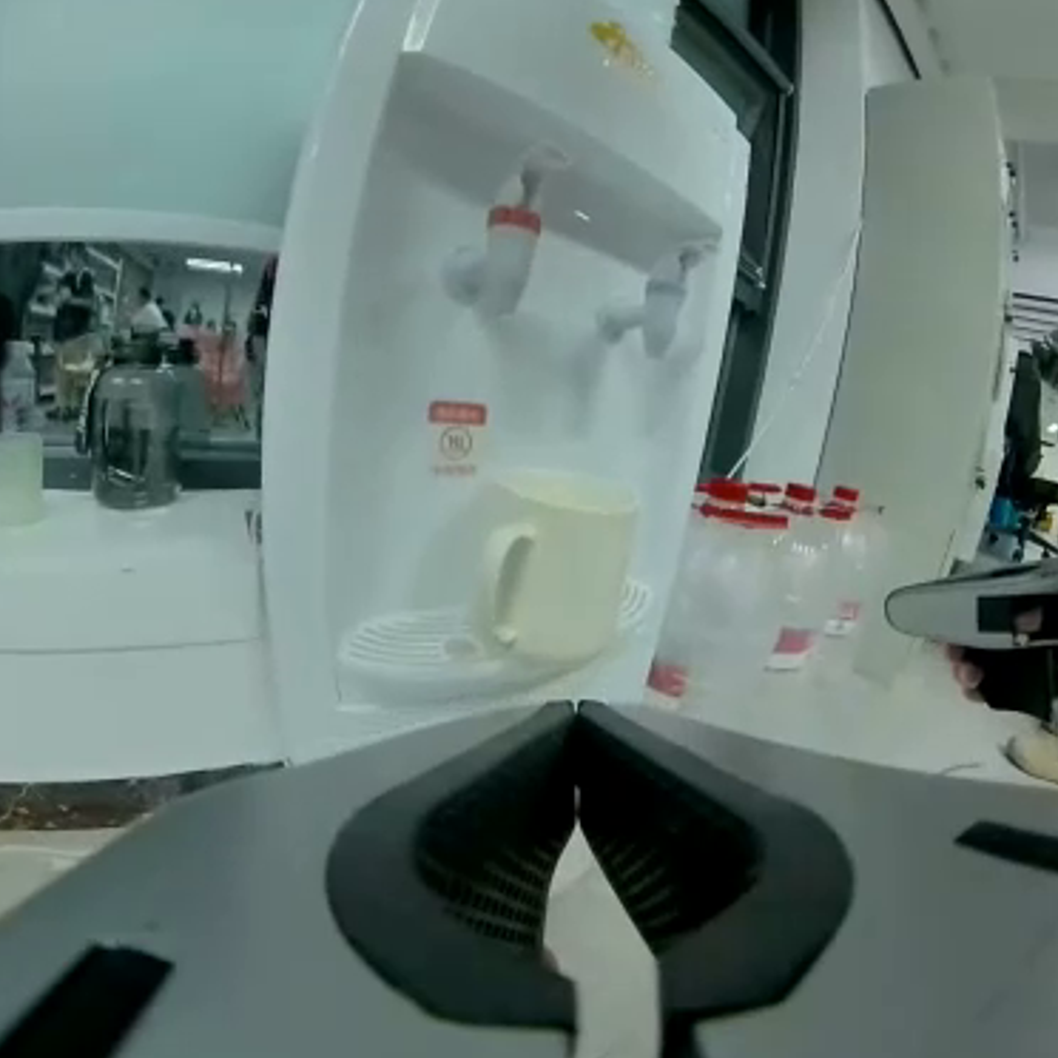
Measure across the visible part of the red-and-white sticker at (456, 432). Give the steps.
Physical size ~ 4.1 cm
Opposite edges: (453, 474), (459, 403)
Size in the image = sqrt((459 - 453)**2 + (474 - 403)**2) = 71 px
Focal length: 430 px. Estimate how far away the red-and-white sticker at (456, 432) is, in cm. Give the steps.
Depth = focal length * physical size / size in the image = 430 * 4.1 / 71 = 24.8 cm
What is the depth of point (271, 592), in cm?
17.0
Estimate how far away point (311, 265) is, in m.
0.147
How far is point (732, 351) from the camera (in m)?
1.398
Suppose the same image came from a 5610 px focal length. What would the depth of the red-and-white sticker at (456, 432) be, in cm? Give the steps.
Depth = focal length * physical size / size in the image = 5610 * 4.1 / 71 = 324.0 cm
